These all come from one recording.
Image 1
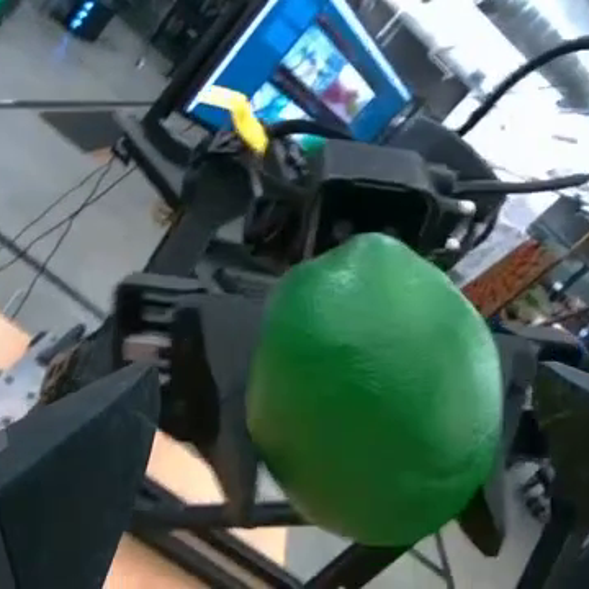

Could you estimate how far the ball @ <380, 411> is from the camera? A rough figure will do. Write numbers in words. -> Twelve centimetres
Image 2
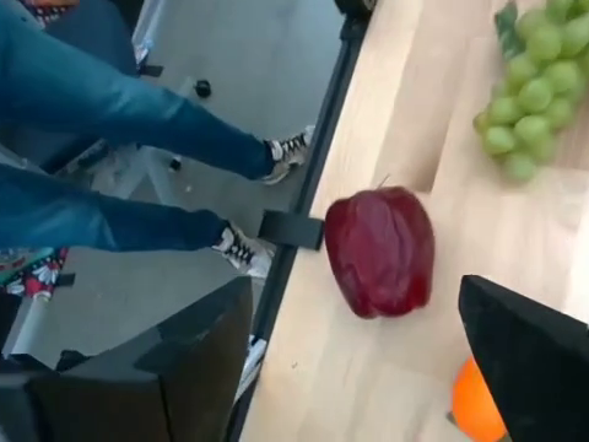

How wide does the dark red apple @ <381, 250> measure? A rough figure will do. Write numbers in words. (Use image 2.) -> Six centimetres
